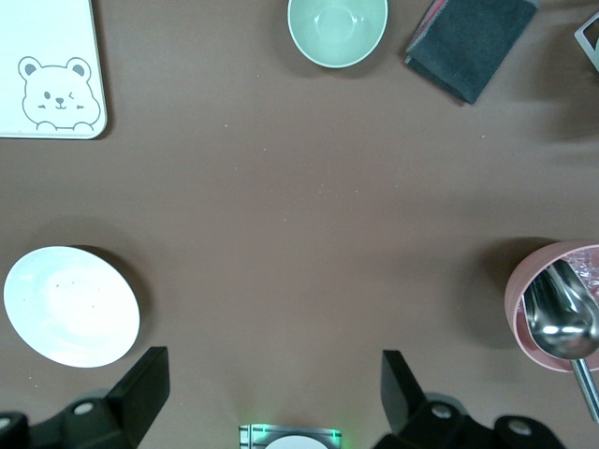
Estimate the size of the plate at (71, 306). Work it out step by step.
True size ≈ 22.7 cm
Opposite edges: (8, 275), (135, 338)
Size in pixels = √((135 − 8)² + (338 − 275)²) = 142 px
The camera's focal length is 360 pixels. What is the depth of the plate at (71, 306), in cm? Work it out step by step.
Depth = focal length × true size / size in pixels = 360 × 22.7 / 142 = 57.5 cm
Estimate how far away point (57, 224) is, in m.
0.589
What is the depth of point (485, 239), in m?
0.564
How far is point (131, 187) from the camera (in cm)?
56.4
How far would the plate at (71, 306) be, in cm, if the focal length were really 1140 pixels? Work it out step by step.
Depth = focal length × true size / size in pixels = 1140 × 22.7 / 142 = 182.2 cm
